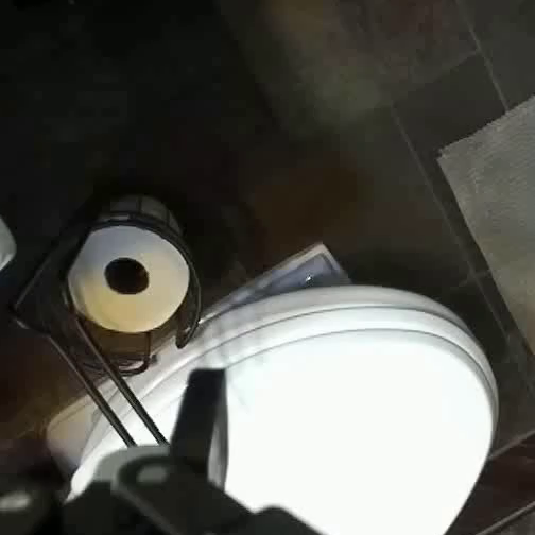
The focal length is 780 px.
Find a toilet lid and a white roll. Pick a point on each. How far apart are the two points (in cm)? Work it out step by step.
Toilet lid: at (361, 386), depth ≈ 79.8 cm
White roll: at (131, 270), depth ≈ 87.6 cm
Offset across the image ≈ 28.1 cm
Depth offset = 87.6 - 79.8 = 7.8 cm
Straight-line distance = √(offset across the image² + depth offset²) = √(28.1² + 7.8²) = 29.2 cm
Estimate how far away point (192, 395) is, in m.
0.142
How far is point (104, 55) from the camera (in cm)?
106.4
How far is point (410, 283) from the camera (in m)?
1.196
